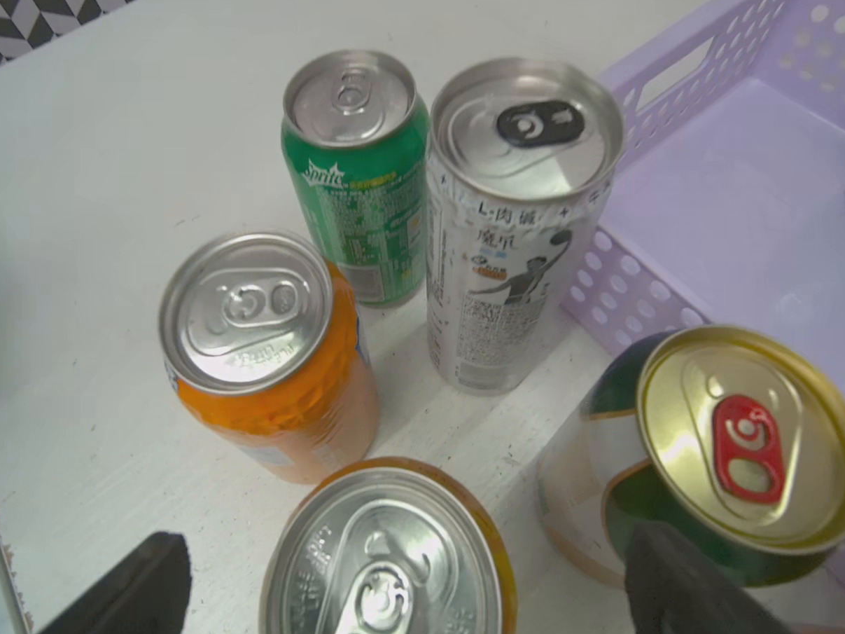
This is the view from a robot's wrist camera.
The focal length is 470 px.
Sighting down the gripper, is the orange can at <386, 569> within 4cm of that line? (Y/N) Y.
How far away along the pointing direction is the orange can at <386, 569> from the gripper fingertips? 0.7cm.
